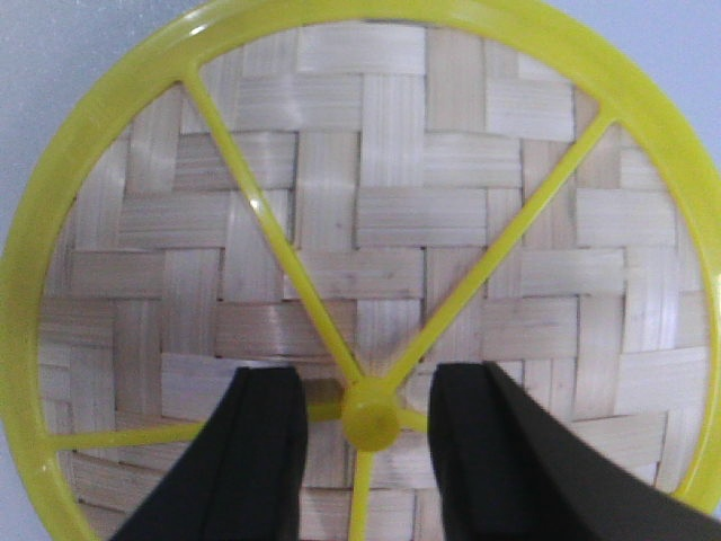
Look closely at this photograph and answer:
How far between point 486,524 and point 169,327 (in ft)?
0.314

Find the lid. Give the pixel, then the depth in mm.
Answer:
(371, 224), 138 mm

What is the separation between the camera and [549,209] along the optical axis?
14.3 centimetres

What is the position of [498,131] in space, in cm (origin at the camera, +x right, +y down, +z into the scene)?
(3.6, -3.2, 14.2)

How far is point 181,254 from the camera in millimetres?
141

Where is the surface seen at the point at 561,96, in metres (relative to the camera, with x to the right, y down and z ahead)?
(0.054, -0.042, 0.146)

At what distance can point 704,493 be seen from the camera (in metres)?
0.157

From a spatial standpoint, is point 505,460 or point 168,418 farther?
point 168,418

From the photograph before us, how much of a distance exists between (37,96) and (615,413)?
7.48 inches

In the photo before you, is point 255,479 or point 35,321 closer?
point 255,479

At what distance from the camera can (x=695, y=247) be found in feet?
0.501

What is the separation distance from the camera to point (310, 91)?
14.1cm

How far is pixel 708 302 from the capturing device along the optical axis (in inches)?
6.07

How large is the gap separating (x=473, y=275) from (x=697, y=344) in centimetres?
6.8

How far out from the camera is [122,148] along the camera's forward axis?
14.6 centimetres

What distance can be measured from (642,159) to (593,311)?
0.043m

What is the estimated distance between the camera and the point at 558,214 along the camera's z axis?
0.471 ft
